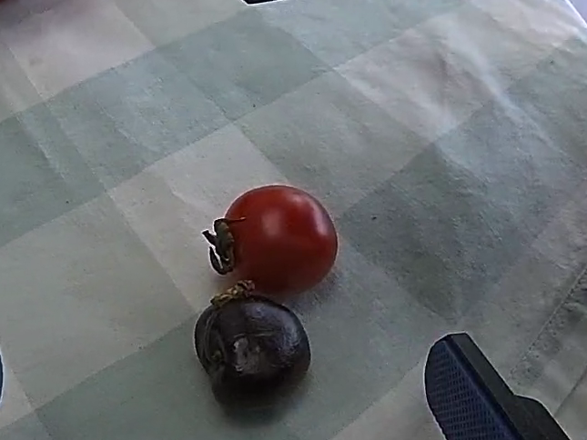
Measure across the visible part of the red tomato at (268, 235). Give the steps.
Actual size ≈ 3.2 cm
Edges: (225, 215), (333, 265)
Size in pixels = √((333 - 225)² + (265 - 215)²) = 119 px
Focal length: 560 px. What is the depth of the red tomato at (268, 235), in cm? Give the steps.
Distance from the camera = focal length × actual size / size in pixels = 560 × 3.2 / 119 = 15.1 cm
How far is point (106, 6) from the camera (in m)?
0.25
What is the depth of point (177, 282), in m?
0.16
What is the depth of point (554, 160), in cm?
18.9
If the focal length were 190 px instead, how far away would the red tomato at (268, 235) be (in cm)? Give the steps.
Distance from the camera = focal length × actual size / size in pixels = 190 × 3.2 / 119 = 5.1 cm
